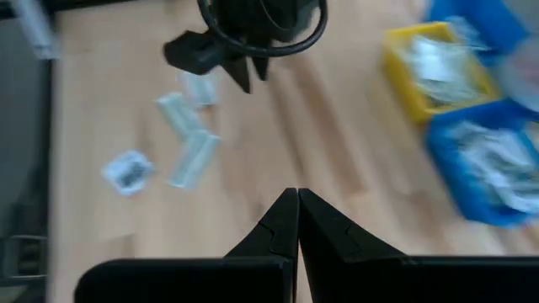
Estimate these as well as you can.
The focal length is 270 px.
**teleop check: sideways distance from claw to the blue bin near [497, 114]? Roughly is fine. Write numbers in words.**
three hundred one millimetres right

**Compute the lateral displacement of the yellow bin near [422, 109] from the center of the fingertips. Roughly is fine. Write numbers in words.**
one hundred ninety-three millimetres right

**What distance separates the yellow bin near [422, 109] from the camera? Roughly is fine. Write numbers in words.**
three hundred seventy-five millimetres

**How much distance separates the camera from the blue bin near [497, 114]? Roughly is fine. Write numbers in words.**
three hundred seventy-nine millimetres

